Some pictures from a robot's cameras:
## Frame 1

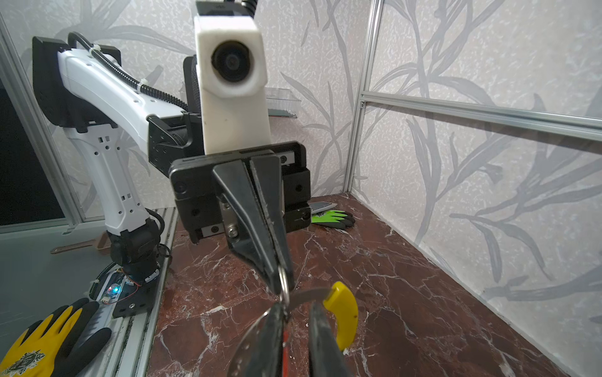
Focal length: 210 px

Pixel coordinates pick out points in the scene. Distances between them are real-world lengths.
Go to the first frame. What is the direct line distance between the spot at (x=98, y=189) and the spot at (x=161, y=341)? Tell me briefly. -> ~29.0 cm
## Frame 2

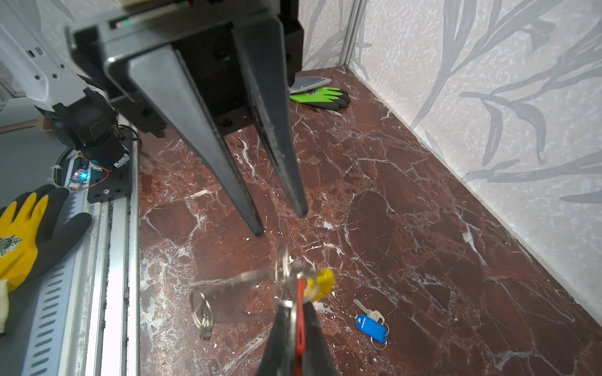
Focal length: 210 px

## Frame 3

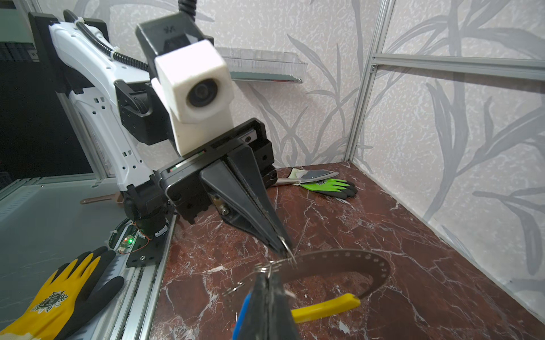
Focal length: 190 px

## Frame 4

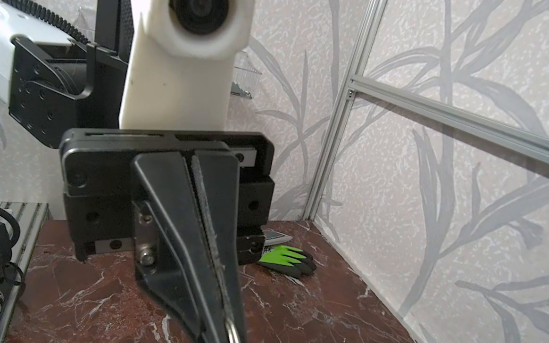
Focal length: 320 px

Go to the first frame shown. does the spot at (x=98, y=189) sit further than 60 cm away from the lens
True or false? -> False
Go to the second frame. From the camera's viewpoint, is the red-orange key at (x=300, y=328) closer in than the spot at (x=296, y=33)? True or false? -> True
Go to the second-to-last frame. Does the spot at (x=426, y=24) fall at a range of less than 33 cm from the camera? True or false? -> False
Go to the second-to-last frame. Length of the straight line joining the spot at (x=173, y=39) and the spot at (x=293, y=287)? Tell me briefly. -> Somewhere around 43.2 cm.
